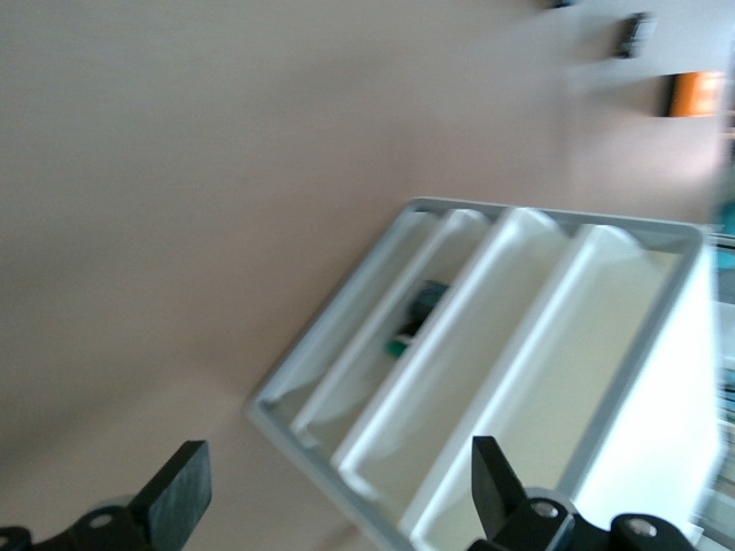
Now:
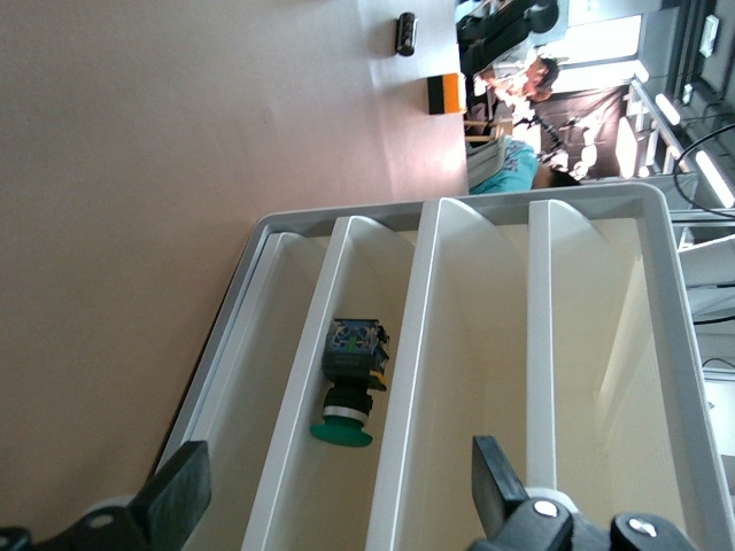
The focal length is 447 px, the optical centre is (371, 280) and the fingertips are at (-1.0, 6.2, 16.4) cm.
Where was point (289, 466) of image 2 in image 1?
[349, 364]
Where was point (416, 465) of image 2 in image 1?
[414, 388]
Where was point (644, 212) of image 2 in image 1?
[683, 253]
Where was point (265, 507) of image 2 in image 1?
[324, 387]
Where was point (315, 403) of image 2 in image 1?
[389, 331]
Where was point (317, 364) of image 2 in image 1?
[399, 306]
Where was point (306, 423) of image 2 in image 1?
[379, 340]
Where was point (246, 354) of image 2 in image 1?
[364, 289]
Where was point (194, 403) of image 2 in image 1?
[325, 307]
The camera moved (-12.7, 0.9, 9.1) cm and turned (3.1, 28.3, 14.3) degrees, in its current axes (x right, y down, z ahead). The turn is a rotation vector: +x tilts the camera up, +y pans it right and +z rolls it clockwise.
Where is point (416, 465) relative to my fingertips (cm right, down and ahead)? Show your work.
Same point in image 1: (414, 388)
Lens distortion: small
Without the rotation = (414, 388) rotated by (-3.1, -28.3, -14.3) degrees = (217, 436)
Parallax in x = 217 - 416 = -199 px
Pixels from centre = 217 - 371 = -154 px
Depth = (focal length * move right - pixels from centre * move ahead) / parallax = (447 * (-12.7) - (-154) * 9.1) / (-199) = (-5676.9 - (-1401.4)) / (-199) = -4275.5 / (-199) = 21.5 cm
Right of the camera = (x - centre x) * depth / focal length = (416 - 371) * 21.5 / 447 = 2.2 cm
Down from the camera = (y - centre y) * depth / focal length = (465 - 280) * 21.5 / 447 = 8.9 cm
From the fingertips = (right, down, depth) - fingertips = (2.2, 8.9, 21.5) - (-1.0, 6.2, 16.4) = (3.2, 2.7, 5.1) cm
Between the fingers? no
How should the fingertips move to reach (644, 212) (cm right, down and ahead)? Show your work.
Same point in image 1: (683, 253)
Lens distortion: small
Without the rotation = (683, 253) rotated by (-3.1, -28.3, -14.3) degrees = (414, 242)
Parallax in x = 414 - 644 = -230 px
Pixels from centre = 414 - 371 = 43 px
Depth = (focal length * move right - pixels from centre * move ahead) / parallax = (447 * (-12.7) - 43 * 9.1) / (-230) = (-5676.9 - 391.3) / (-230) = -6068.2 / (-230) = 26.4 cm
Right of the camera: about 16.4 cm
Down from the camera: about -4.0 cm
From the fingertips = (right, down, depth) - fingertips = (16.4, -4.0, 26.4) - (-1.0, 6.2, 16.4) = (17.4, -10.2, 10.0) cm
Between the fingers? no
